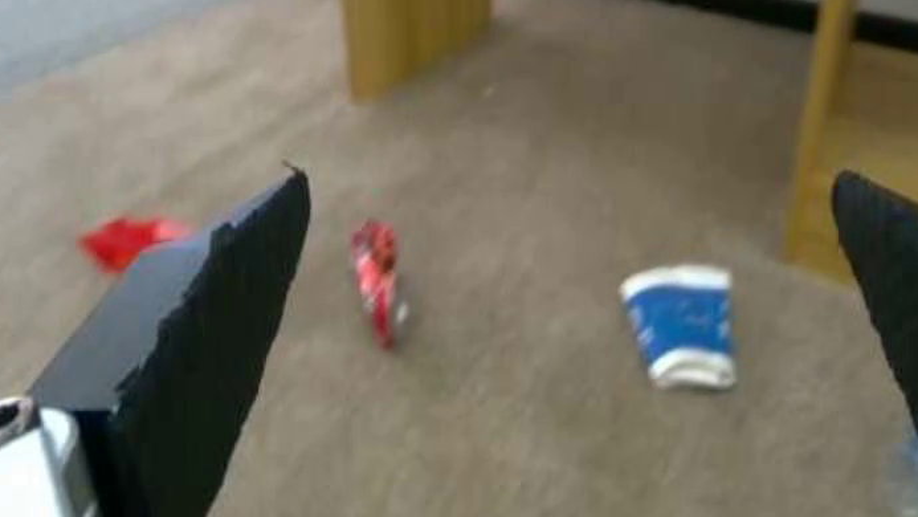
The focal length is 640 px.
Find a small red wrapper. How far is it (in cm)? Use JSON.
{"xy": [378, 277], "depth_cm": 65.8}
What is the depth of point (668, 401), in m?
0.580
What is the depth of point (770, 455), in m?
0.535
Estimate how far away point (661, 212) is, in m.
0.794
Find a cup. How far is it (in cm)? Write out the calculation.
Pixel: (685, 324)
Opposite edges: (675, 267), (680, 386)
Size in the image = √((680 - 675)² + (386 - 267)²) = 119 px
Physical size ≈ 11.3 cm
Depth = focal length × physical size / size in the image = 640 × 11.3 / 119 = 60.8 cm
